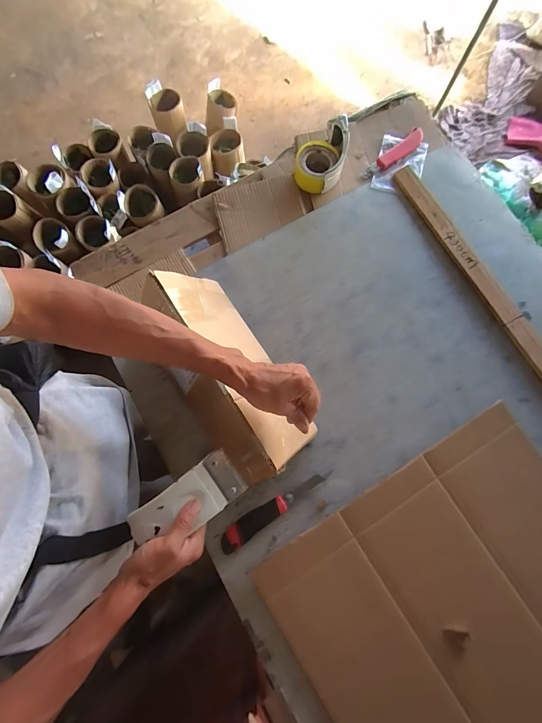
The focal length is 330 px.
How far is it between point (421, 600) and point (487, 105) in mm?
2237

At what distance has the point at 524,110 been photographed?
167.7cm

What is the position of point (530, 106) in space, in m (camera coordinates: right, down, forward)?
(1.304, -1.279, 1.664)

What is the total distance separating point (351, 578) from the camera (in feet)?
1.927

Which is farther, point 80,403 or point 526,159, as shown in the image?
point 526,159

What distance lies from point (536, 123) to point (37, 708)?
2.554 m

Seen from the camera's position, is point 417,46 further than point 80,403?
Yes

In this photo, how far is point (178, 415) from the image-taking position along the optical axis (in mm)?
656

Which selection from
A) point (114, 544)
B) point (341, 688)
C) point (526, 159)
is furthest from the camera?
point (526, 159)

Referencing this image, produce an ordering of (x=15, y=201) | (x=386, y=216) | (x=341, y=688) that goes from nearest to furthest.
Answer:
(x=341, y=688) < (x=386, y=216) < (x=15, y=201)

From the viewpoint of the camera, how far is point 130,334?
0.376m

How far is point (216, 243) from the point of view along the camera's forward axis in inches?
29.71

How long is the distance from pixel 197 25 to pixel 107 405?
2.257 m

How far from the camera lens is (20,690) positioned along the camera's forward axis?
319mm

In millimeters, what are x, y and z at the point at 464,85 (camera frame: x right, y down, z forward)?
(990, -1415, 1699)

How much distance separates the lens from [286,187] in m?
0.764

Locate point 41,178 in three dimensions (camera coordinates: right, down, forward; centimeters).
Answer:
(-81.2, -64.9, 117.4)

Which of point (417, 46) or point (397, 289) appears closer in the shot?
point (397, 289)

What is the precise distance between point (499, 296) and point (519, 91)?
178.5 centimetres

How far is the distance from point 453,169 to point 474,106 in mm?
1396

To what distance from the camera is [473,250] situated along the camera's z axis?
726mm

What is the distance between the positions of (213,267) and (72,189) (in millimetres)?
865

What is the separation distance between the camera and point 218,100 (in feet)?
4.331
